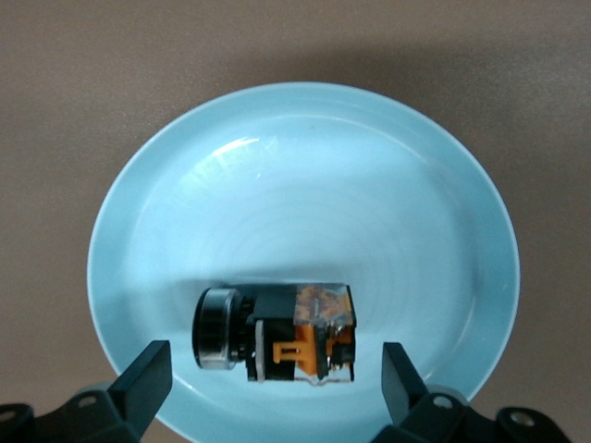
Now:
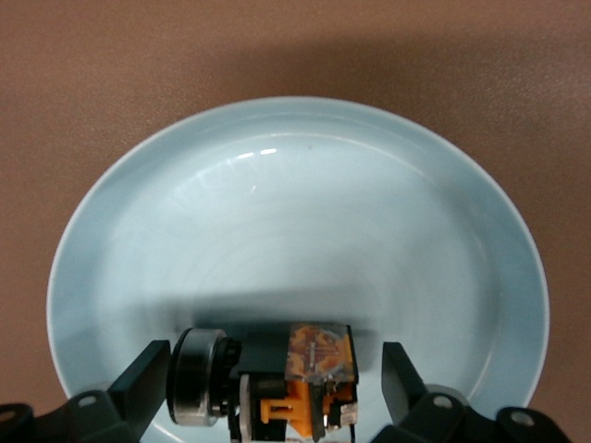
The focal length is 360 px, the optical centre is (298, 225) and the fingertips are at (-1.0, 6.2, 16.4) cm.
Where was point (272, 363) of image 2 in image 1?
[282, 309]
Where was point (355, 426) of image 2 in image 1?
[354, 366]
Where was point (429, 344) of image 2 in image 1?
[417, 306]
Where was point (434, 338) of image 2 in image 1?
[421, 300]
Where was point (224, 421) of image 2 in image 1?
[241, 364]
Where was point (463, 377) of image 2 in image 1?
[446, 338]
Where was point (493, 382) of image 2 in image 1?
[472, 340]
